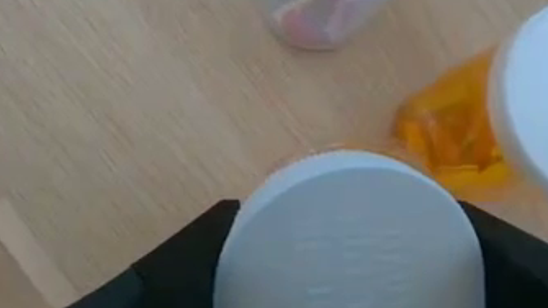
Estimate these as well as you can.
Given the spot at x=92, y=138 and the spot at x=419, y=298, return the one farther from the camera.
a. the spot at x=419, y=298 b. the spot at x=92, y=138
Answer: b.
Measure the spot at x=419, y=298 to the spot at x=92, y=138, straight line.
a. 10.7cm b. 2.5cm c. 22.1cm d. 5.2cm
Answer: a.
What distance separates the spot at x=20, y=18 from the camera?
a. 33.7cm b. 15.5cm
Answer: b.
